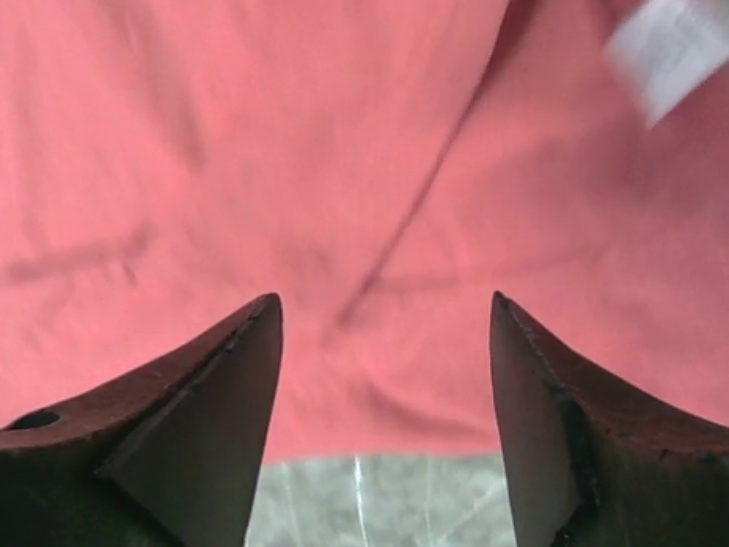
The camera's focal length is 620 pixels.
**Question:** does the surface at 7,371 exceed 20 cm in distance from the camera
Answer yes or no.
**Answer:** yes

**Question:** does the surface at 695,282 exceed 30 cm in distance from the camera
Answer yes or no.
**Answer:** no

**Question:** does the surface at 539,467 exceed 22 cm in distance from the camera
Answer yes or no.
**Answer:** no

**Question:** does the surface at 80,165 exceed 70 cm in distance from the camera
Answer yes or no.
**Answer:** no

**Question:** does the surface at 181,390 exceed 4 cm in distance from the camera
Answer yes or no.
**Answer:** yes

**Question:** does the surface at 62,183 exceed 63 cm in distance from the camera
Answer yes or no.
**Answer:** no

